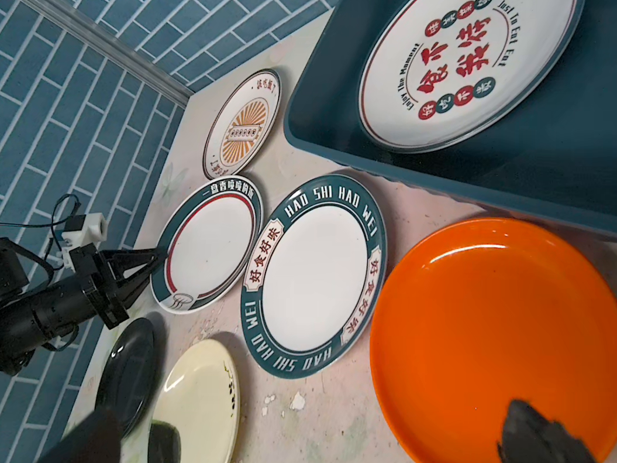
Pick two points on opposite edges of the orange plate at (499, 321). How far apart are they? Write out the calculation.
Actual size: about 14.9 cm
Edge pixels: (381, 407), (616, 302)
Size in the image = sqrt((616 - 381)^2 + (407 - 302)^2) = 257 px
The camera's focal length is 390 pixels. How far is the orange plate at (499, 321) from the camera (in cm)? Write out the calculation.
Depth = focal length * actual size / size in the image = 390 * 14.9 / 257 = 22.6 cm
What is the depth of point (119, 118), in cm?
82.8
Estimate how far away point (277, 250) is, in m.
0.436
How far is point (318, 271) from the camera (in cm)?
38.6
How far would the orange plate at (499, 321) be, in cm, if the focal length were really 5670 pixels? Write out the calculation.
Depth = focal length * actual size / size in the image = 5670 * 14.9 / 257 = 328.7 cm
